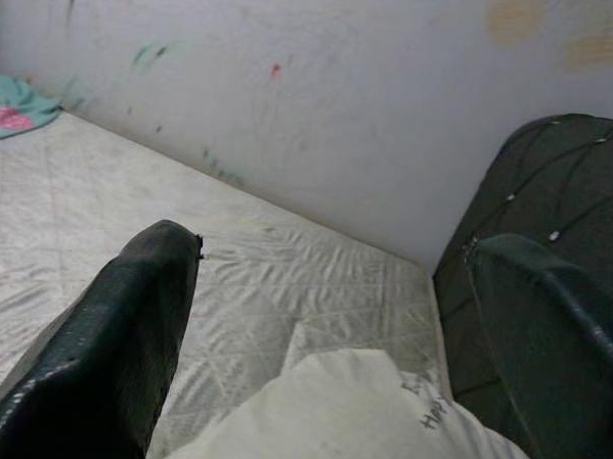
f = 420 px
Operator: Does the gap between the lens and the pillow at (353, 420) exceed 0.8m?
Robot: No
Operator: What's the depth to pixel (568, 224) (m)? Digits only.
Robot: 0.623
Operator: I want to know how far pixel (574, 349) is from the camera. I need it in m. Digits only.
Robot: 0.067
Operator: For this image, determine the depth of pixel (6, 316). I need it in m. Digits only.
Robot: 0.571
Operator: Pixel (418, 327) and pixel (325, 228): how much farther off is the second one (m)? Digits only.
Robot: 0.320
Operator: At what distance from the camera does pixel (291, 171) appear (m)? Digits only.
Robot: 1.264
